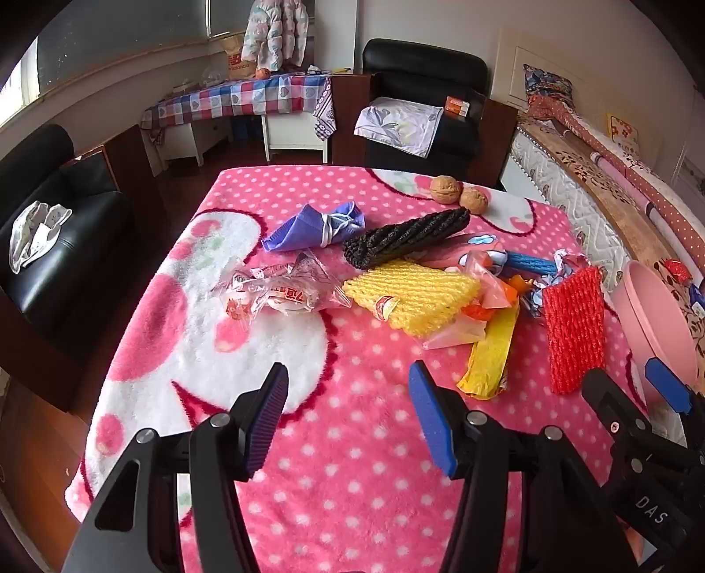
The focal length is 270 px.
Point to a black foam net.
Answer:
[406, 238]

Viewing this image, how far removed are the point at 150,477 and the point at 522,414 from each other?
215mm

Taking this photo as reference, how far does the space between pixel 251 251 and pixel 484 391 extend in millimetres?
227

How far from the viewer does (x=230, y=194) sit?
301 mm

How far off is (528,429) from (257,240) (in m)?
0.289

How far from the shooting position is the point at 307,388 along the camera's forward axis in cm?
16.8

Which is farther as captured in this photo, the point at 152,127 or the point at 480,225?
the point at 152,127

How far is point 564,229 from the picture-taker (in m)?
0.302

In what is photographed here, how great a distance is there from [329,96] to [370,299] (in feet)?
4.369

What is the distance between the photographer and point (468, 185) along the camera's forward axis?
0.329 meters

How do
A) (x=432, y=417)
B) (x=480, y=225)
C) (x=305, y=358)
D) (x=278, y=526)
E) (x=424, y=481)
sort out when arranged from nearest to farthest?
(x=432, y=417)
(x=278, y=526)
(x=424, y=481)
(x=305, y=358)
(x=480, y=225)

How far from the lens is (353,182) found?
0.318m

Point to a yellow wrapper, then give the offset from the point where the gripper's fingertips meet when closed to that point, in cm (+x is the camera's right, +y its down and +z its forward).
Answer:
(489, 353), offset (9.5, 0.2, 3.5)

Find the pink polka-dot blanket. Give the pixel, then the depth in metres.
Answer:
[353, 485], 0.130 metres

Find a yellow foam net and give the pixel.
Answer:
[414,295]

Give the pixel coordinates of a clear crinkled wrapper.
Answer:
(273, 291)

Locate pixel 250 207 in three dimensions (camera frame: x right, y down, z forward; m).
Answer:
(-0.116, -0.107, 0.289)

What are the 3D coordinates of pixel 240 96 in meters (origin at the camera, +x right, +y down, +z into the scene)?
(-0.597, -1.097, 1.078)

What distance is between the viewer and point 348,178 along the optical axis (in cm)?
32.0

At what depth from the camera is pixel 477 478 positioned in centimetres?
5.1

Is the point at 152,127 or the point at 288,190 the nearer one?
the point at 288,190

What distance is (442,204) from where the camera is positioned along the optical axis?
1.017ft
